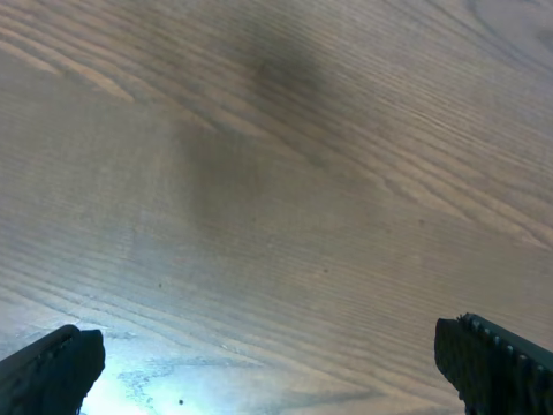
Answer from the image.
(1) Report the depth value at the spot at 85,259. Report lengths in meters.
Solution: 0.288
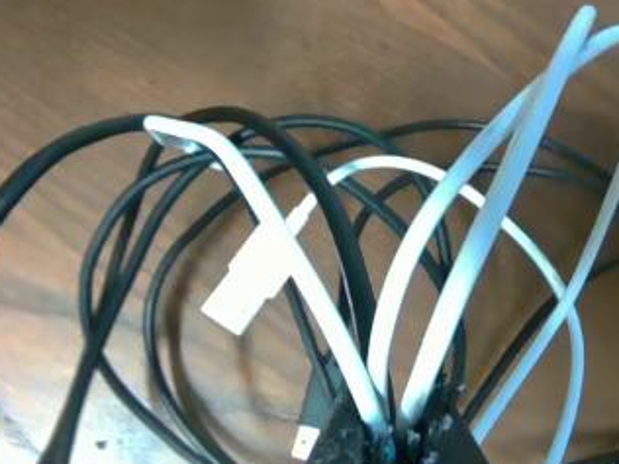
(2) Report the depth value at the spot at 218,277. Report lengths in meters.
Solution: 0.285
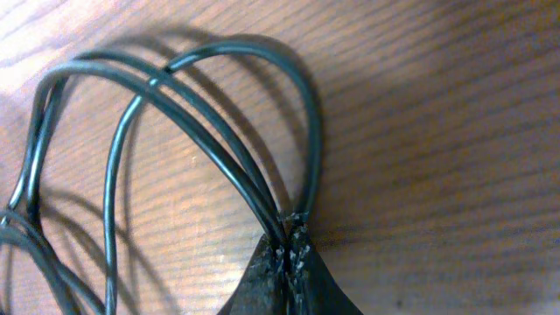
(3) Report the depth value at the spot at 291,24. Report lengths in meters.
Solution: 0.094
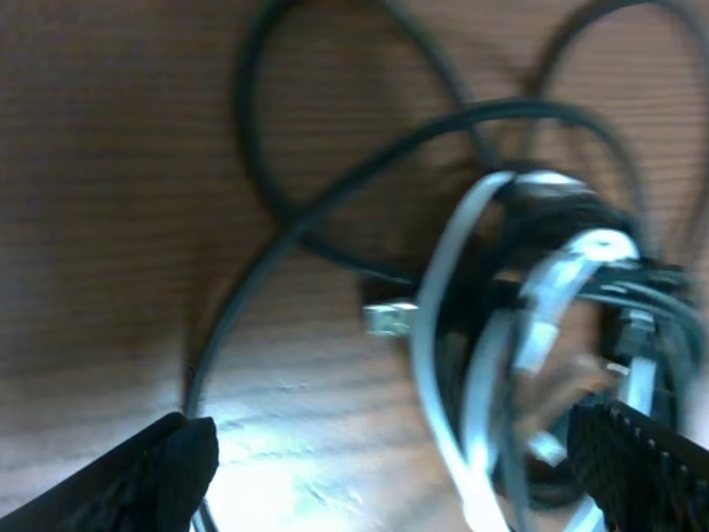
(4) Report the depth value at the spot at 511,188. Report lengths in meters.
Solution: 0.148
